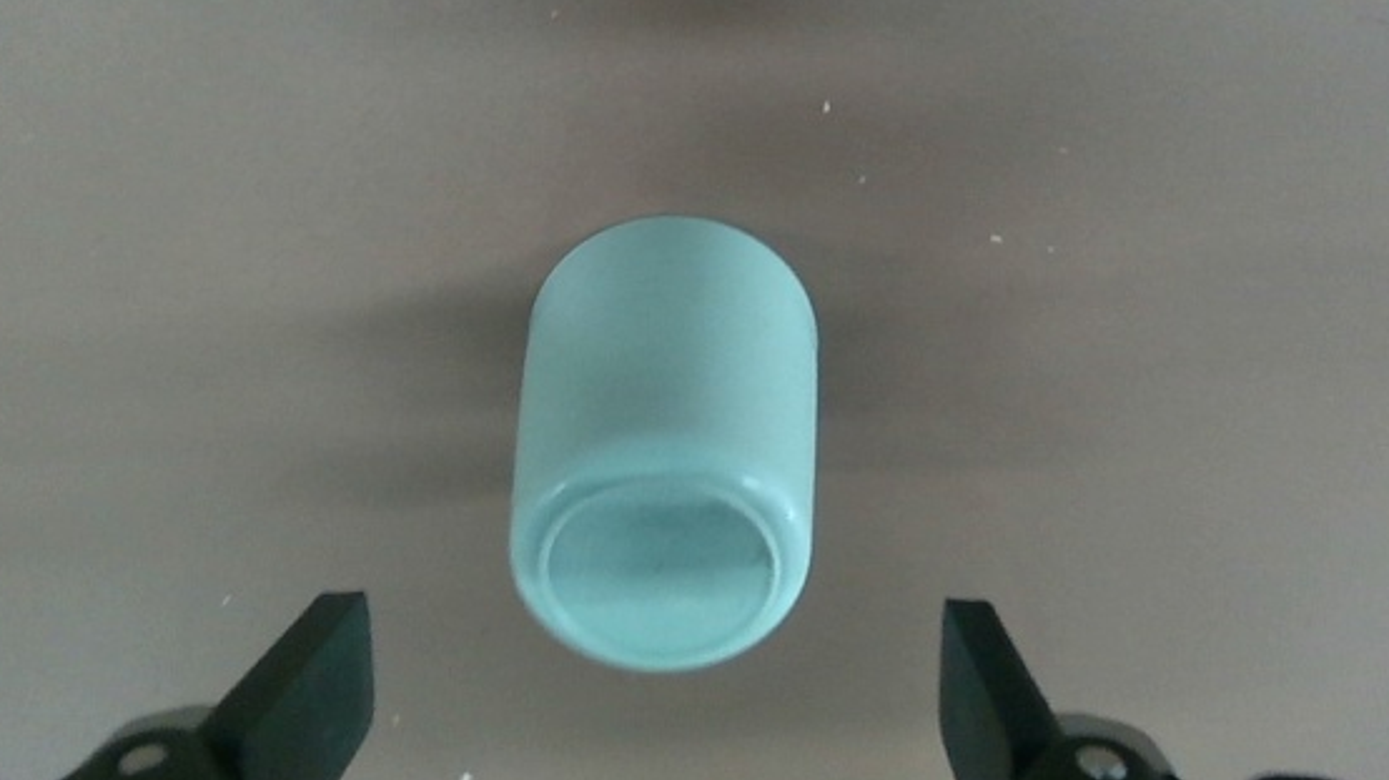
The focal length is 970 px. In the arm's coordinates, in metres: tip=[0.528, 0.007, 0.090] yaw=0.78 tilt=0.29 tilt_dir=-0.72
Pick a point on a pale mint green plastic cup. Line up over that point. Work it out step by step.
Pale mint green plastic cup: pixel (670, 364)
Spot straight below the gripper: (669, 561)
Error right in the picture ≈ 0.001 m
Error up in the picture ≈ 0.025 m
Picture right, in the arm's axes = (cos(yaw), sin(yaw)) = (cos(0.78), sin(0.78)) = (0.711, 0.703)
Picture up, in the arm's axes = (-sin(yaw), cos(yaw)) = (-0.703, 0.711)
Move = error right * picture right + error up * picture up = 0.001 * (0.711, 0.703) + 0.025 * (-0.703, 0.711) = (-0.017, 0.018) m
Target = tip + move = (0.528, 0.007) + (-0.017, 0.018) = (0.511, 0.025) m
Length of the move = sqrt((-0.017)^2 + 0.018^2) = 0.025 m
Lined up to begin with (within 0.02 m)? 0.025 >= 0.02, so no
